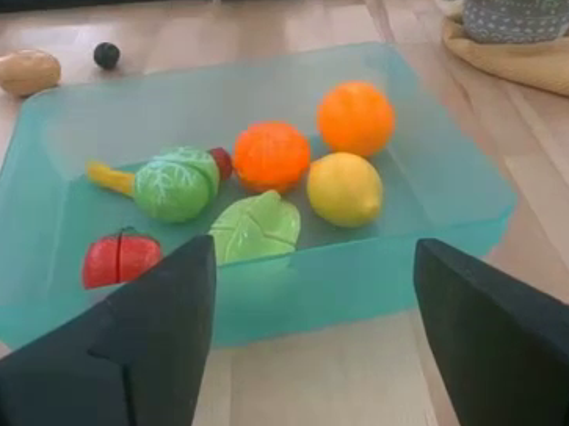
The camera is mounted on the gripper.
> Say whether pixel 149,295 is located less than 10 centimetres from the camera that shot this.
Yes.
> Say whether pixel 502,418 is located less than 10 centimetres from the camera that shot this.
Yes.
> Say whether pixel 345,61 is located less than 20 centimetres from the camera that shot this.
No.
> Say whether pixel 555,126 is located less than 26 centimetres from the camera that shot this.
No.
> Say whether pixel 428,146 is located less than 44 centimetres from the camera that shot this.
Yes.
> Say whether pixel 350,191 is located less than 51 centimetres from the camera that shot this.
Yes.
